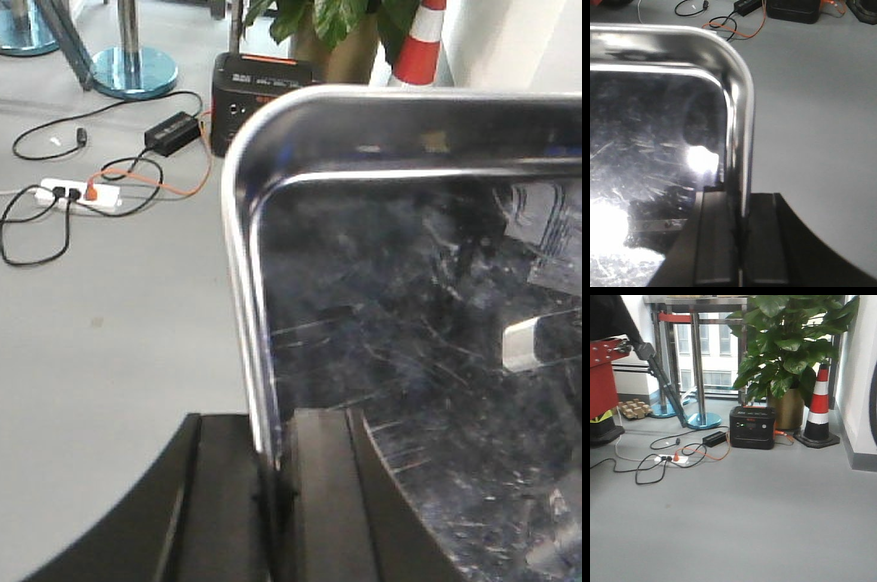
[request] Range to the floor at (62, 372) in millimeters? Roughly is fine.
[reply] I'd estimate 1321 mm.
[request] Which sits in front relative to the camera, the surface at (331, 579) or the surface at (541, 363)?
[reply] It looks like the surface at (331, 579) is nearer.
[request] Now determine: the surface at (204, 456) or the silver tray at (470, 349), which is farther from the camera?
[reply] It would be the silver tray at (470, 349).
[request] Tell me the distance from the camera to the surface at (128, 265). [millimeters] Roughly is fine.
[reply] Roughly 1549 mm from the viewpoint.
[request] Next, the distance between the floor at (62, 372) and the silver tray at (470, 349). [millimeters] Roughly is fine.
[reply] roughly 1232 mm
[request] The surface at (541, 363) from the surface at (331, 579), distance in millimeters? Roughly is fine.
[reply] That's roughly 177 mm.
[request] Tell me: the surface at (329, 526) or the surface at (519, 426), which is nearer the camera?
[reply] Pretty sure it's the surface at (329, 526).
